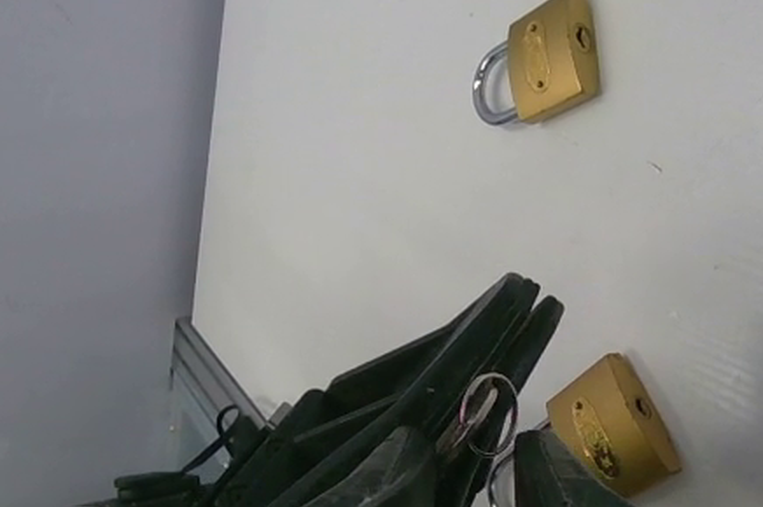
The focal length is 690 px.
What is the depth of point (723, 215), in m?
0.260
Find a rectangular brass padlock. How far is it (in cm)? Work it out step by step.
Pixel: (604, 415)
Edge pixels: (580, 376), (643, 489)
Span in the image = √((643 − 580)² + (489 − 376)²) = 129 px
True span ≈ 5.5 cm
Depth = focal length × true span / span in the image = 690 × 5.5 / 129 = 29.4 cm
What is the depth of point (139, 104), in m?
0.635
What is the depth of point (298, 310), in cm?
53.0
